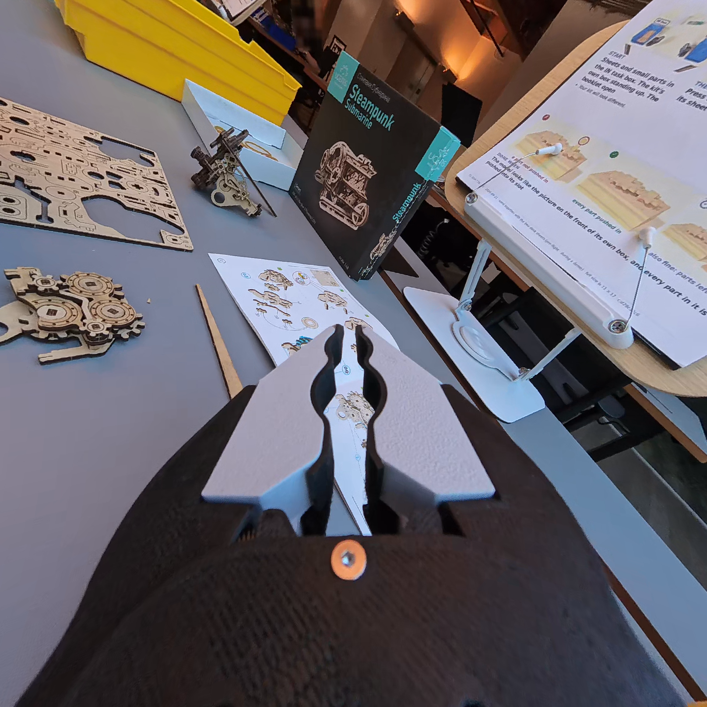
[request] Depth estimate for the kit box @ column 367, row 164, please.
A) 7 in
B) 13 in
[reply] B)
[request] I'd like the distance from the camera to the open booklet @ column 291, row 302.
A) 21 in
B) 10 in
C) 5 in
[reply] B)
[request] Which is at less depth: the flat wooden gear assembly @ column 72, row 310 or the thin wooden stick @ column 218, row 340?
A) the thin wooden stick
B) the flat wooden gear assembly
[reply] B)
[request] quick check: the small dark upright sub-assembly @ column 225, row 172 or the punched plywood sheet @ column 76, row 172 closer to cam?
A) the small dark upright sub-assembly
B) the punched plywood sheet
[reply] B)
[request] So is the point at column 85, row 177 further from the camera than 4 in, would you say?
A) No
B) Yes
[reply] B)
